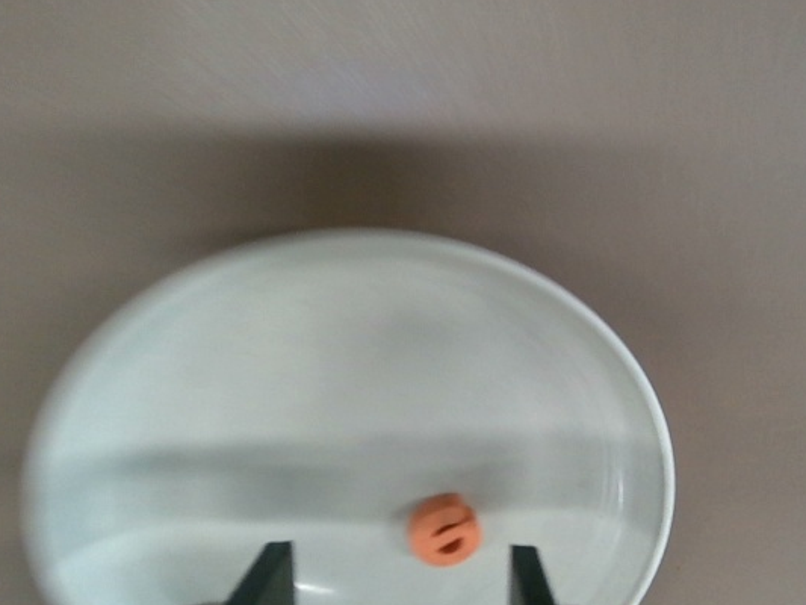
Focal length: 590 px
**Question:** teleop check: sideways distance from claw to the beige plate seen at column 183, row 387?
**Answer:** I'd say 69 mm to the left.

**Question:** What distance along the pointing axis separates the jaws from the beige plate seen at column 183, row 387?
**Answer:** 21 mm along the approach axis.

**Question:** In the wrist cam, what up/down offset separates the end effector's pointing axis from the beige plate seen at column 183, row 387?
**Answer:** 49 mm up in the wrist view.

